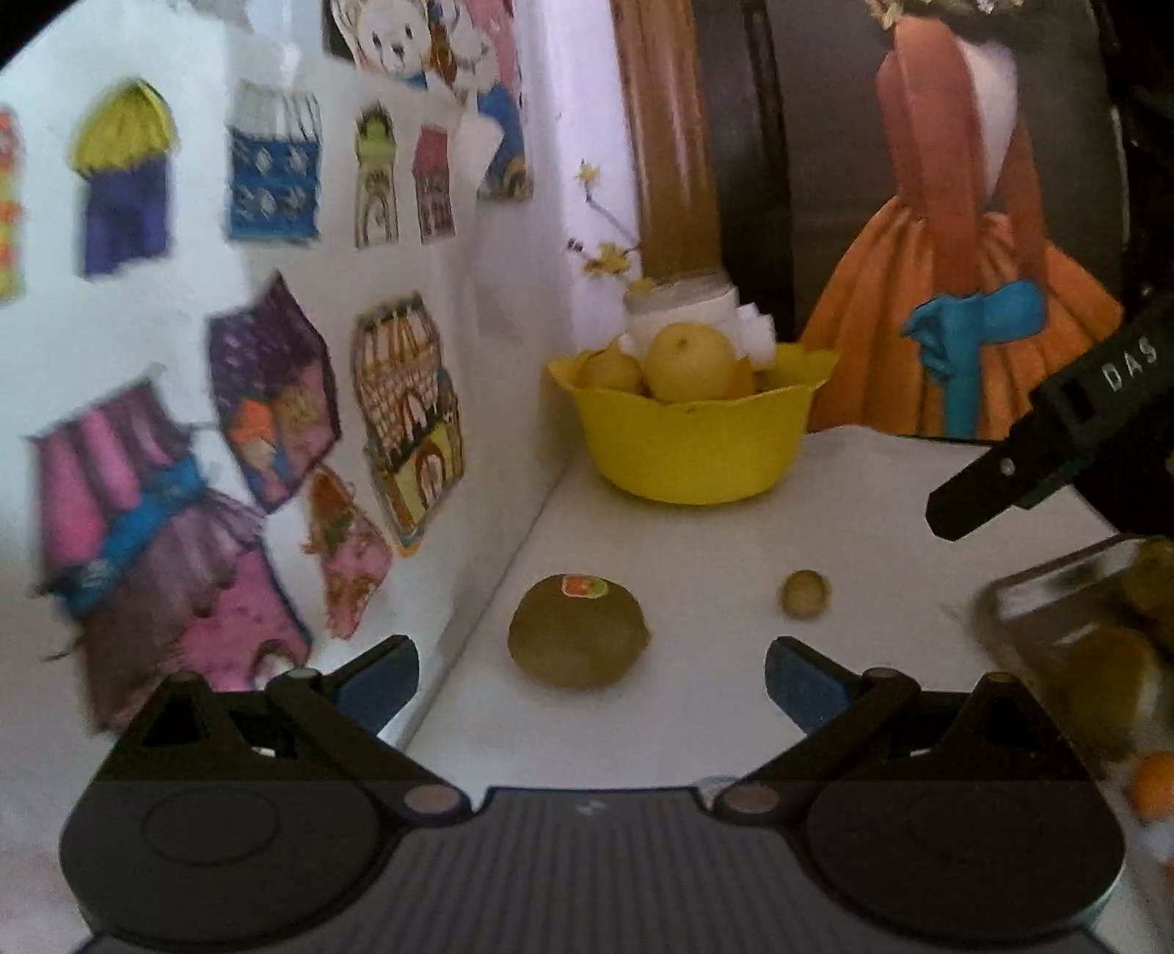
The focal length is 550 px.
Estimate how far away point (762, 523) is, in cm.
37.6
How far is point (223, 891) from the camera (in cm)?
3.5
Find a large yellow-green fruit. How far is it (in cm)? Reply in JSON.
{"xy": [690, 362], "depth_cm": 30.3}
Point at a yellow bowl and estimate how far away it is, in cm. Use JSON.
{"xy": [703, 452], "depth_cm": 34.8}
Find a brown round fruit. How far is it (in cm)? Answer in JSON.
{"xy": [805, 594], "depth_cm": 27.7}
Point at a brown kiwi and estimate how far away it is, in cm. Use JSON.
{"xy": [577, 630], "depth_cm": 24.0}
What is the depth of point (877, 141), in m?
0.52
